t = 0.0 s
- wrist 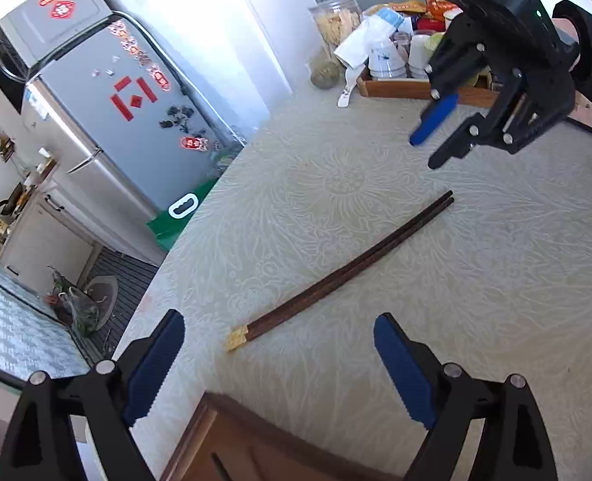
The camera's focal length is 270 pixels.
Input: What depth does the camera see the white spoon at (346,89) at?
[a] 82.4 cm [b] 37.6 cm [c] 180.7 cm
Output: b
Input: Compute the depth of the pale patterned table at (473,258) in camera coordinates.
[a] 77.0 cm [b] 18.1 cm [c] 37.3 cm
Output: b
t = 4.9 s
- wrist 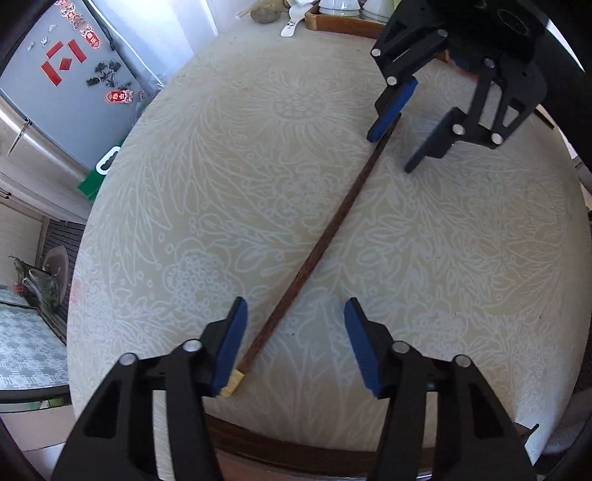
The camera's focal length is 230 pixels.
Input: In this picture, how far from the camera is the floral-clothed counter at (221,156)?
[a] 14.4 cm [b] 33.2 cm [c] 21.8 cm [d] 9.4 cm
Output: a
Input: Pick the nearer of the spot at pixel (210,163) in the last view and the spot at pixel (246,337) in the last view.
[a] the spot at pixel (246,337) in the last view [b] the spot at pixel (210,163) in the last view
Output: a
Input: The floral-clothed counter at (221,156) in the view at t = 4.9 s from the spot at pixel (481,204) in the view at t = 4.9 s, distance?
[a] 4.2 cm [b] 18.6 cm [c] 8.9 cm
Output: b
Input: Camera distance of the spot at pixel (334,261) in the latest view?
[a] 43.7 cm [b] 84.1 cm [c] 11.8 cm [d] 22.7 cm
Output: c
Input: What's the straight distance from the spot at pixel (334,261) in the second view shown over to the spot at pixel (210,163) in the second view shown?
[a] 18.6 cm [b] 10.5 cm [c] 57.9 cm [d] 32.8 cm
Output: b
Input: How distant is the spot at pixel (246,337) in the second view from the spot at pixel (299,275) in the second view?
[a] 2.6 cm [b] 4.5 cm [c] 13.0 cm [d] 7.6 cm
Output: b
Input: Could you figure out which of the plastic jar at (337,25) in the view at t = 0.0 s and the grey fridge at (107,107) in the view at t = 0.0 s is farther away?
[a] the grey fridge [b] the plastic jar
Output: a
